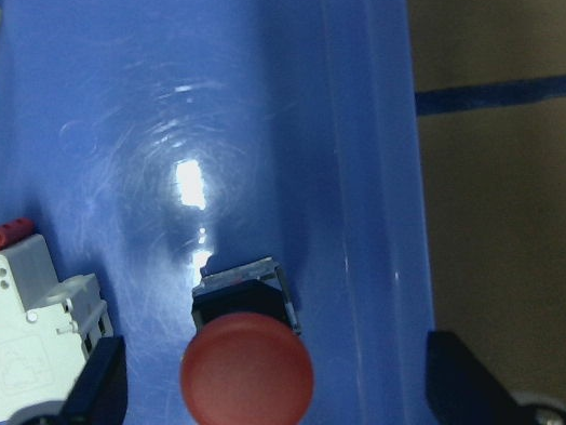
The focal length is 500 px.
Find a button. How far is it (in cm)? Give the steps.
Position in the image: (247, 375)
Edges: (182, 368), (311, 368)
Size in pixels = 311 - 182 = 129 px
Physical size: about 3.7 cm
Distance from the camera = focal length * physical size / size in pixels = 500 * 3.7 / 129 = 14.3 cm
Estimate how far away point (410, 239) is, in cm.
18.5
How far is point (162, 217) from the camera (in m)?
0.213
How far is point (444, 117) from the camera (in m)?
0.207
